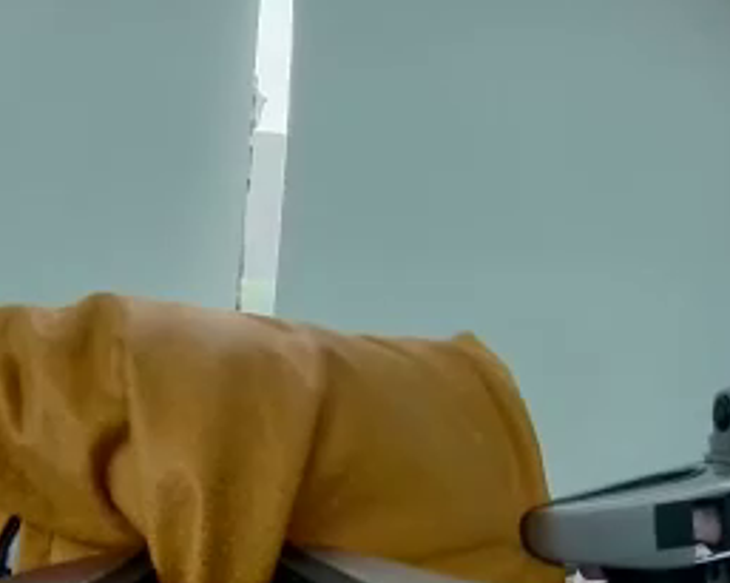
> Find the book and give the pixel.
The camera can't see the book from here.
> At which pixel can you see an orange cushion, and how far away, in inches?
(205,453), 3.5 in
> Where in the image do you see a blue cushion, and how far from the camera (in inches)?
I don't see a blue cushion.
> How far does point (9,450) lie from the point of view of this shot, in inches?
3.0 in.
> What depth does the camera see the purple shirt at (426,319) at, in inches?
This image doesn't seem to have a purple shirt in it.
